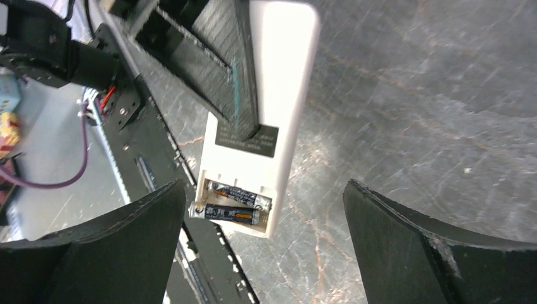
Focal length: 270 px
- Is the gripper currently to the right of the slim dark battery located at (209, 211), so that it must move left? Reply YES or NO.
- YES
